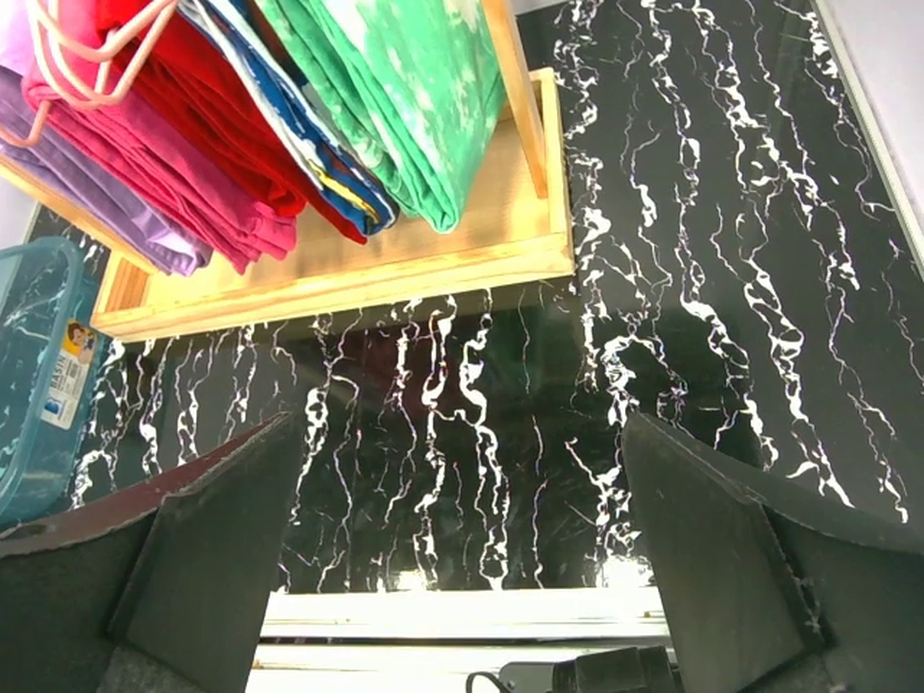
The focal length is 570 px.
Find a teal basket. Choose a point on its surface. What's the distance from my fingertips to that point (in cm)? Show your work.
Where the fingertips would meet: pixel (461, 426), depth ≈ 14.9 cm
Teal basket: pixel (49, 374), depth ≈ 61.5 cm
Ahead = object depth - fingertip depth = 61.5 - 14.9 = 46.6 cm
Right of the fingertips ≈ -45.8 cm
Down from the fingertips ≈ 0.5 cm
Distance = sqrt(ahead^2 + right^2 + down^2) = sqrt(46.6^2 + (-45.8)^2 + 0.5^2) = 65.3 cm
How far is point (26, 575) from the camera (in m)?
0.056
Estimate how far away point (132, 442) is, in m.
0.646
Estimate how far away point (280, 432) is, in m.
0.134
